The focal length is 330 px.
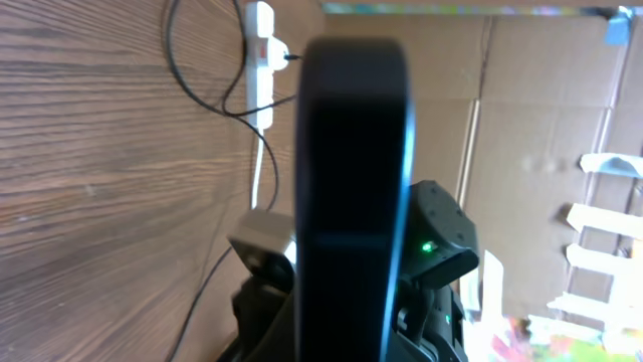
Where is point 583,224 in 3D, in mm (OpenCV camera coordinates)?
(688, 114, 852)

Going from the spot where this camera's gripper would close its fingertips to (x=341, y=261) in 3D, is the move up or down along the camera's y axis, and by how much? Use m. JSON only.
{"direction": "up", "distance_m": 0.021}

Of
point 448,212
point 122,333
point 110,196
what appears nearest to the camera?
point 448,212

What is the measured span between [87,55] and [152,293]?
0.910 ft

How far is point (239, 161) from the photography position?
57.4 cm

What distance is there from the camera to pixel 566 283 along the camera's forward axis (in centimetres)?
88.6

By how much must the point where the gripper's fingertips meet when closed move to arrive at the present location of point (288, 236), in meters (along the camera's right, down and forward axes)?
(-0.017, -0.004, 0.080)

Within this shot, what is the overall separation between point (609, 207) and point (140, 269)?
105.3cm

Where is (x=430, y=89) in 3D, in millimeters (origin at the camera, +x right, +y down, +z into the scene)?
(300, -253, 903)

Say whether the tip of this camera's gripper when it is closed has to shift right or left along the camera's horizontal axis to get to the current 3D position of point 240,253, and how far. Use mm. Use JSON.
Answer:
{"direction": "left", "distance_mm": 48}

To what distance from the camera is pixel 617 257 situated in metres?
0.84

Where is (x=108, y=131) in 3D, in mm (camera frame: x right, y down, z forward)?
(-211, -49, 318)

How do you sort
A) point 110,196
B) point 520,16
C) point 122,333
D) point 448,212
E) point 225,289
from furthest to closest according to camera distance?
point 520,16
point 225,289
point 122,333
point 110,196
point 448,212

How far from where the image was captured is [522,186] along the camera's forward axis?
2.874 feet

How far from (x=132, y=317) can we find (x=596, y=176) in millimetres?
1042

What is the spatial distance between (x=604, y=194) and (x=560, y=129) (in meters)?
0.20

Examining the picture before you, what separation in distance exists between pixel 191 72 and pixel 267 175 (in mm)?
301

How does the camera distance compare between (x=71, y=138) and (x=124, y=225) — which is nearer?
(x=71, y=138)

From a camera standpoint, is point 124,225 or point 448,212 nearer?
point 448,212

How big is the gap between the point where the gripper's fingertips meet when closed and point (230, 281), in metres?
0.55

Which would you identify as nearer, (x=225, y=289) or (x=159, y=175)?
(x=159, y=175)

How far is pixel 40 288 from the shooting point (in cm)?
27.5

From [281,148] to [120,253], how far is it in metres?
0.45

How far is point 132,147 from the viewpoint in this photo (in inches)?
13.71

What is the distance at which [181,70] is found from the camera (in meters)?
0.41

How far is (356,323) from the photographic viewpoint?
5.4 cm

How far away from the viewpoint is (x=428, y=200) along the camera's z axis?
0.24 metres
